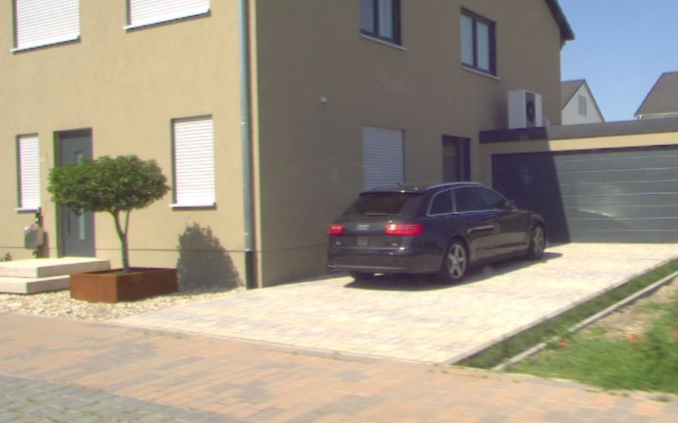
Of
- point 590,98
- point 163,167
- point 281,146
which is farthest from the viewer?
point 590,98

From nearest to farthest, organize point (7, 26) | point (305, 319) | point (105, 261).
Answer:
point (305, 319)
point (105, 261)
point (7, 26)

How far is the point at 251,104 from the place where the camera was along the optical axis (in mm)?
11178

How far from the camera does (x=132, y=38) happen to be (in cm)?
1281

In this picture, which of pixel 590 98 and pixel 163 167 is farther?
pixel 590 98

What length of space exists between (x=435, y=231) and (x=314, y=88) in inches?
139

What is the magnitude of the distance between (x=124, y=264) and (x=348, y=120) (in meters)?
4.29

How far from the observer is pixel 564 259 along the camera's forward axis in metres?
12.7

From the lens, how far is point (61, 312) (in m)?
9.85

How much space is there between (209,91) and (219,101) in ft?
0.90

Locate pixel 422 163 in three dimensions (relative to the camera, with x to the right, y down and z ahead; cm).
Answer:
(172, -95, 1477)

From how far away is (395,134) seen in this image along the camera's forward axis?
14.1 meters

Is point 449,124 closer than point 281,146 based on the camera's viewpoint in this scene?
No

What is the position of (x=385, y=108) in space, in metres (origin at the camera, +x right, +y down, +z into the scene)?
(0.91, -1.87, 13.74)

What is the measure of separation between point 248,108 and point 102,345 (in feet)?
14.7

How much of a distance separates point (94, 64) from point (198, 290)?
4.56 metres

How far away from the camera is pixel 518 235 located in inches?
471

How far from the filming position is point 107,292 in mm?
10435

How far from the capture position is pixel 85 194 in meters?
10.4

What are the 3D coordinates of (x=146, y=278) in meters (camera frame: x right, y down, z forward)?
(-2.59, 0.89, 10.68)

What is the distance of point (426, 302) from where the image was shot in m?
9.23

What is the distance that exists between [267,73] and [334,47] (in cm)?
176

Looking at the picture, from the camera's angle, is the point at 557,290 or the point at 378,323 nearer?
the point at 378,323
